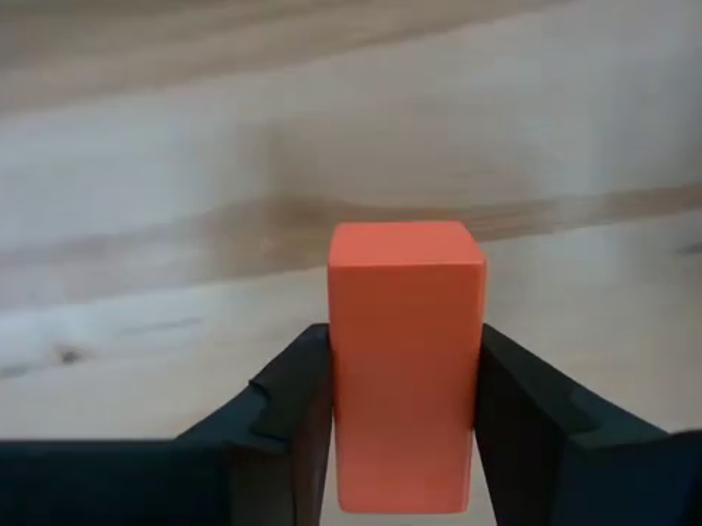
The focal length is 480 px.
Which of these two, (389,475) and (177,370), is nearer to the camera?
(389,475)

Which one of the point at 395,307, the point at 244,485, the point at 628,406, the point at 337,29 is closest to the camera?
the point at 244,485

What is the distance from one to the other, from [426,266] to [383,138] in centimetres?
5.7

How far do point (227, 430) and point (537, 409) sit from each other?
0.143ft

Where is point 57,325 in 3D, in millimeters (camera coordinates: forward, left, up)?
(149, 92, -20)

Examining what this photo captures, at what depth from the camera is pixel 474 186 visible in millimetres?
134

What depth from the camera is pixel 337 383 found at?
9.4cm

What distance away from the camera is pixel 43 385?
0.155 metres

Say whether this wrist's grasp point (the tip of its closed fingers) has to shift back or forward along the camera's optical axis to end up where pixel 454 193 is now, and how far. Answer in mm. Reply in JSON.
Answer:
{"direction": "forward", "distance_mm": 25}

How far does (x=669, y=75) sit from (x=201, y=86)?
0.125m

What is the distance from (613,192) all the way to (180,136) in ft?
0.403

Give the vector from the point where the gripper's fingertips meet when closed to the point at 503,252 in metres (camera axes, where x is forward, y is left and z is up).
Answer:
(0.029, -0.033, 0.023)

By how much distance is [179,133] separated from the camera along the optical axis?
13.2 cm

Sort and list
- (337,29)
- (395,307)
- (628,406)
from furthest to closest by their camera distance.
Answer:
(628,406), (337,29), (395,307)

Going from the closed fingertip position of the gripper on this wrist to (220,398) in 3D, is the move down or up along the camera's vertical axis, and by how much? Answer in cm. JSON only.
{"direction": "down", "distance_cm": 2.4}

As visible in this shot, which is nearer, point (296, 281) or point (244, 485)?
point (244, 485)

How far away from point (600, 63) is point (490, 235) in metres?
0.053

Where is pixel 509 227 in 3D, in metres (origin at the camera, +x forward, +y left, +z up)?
(0.136, -0.046, 0.010)

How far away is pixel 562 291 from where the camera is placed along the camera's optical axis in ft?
0.463

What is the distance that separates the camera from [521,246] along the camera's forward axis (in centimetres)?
13.8

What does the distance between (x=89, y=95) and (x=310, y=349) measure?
98mm

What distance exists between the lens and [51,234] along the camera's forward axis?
141 millimetres

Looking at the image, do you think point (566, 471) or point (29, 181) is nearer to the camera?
point (566, 471)

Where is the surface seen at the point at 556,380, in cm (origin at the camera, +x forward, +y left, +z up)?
(7.8, -3.4, -2.0)

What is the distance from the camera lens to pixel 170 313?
147mm

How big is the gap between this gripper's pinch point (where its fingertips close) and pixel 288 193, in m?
0.056

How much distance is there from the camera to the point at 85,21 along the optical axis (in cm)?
12.5
